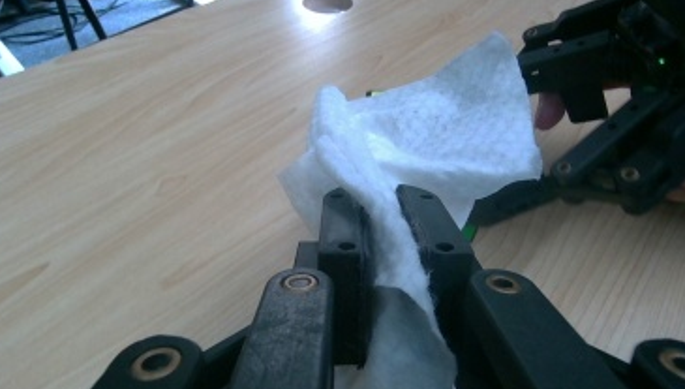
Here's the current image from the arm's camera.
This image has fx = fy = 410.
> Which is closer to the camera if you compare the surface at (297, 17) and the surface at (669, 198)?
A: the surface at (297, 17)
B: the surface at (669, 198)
B: the surface at (669, 198)
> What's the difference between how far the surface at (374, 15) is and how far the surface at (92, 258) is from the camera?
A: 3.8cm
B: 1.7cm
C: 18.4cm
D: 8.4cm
C: 18.4cm
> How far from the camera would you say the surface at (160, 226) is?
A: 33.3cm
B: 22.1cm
B: 22.1cm
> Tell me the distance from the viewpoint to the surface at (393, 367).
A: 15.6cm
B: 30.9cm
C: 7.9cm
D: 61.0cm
C: 7.9cm
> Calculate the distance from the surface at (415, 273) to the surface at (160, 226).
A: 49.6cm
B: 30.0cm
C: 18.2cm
C: 18.2cm
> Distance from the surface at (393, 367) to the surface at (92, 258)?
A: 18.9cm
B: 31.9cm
A: 18.9cm
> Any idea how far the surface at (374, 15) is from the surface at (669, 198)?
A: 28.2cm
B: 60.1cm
A: 28.2cm
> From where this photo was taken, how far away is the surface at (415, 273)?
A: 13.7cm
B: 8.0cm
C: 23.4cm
B: 8.0cm
